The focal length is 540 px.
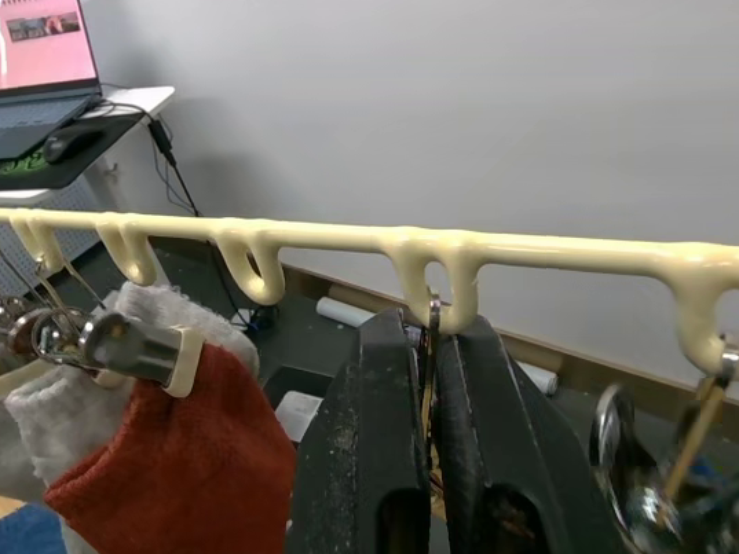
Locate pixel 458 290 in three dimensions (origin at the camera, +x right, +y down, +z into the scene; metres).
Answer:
(0.014, 0.002, 0.085)

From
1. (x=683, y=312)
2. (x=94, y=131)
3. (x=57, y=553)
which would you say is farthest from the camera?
(x=94, y=131)

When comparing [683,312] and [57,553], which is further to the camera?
[57,553]

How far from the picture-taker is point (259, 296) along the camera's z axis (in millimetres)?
111

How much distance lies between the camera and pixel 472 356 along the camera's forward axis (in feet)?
0.261

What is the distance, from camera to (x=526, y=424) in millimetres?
67

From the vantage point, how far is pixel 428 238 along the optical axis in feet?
0.285

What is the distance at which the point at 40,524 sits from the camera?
1.106 feet

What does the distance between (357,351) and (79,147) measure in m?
0.967

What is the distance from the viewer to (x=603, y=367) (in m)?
1.012

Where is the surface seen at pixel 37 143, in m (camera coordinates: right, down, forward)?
(-0.582, -0.234, 0.926)

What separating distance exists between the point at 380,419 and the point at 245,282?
5.3cm

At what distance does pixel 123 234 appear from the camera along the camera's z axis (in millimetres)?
115

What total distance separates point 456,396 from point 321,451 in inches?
0.78

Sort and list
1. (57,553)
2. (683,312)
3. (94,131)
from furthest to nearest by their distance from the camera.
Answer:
1. (94,131)
2. (57,553)
3. (683,312)

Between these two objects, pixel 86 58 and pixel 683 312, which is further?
pixel 86 58

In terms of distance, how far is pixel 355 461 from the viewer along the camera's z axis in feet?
0.205

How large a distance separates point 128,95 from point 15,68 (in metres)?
0.264

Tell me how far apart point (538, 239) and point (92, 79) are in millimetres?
1197

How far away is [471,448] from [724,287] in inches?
1.66

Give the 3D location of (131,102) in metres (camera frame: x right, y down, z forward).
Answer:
(-0.451, -0.332, 1.003)

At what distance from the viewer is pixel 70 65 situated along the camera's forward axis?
41.35 inches
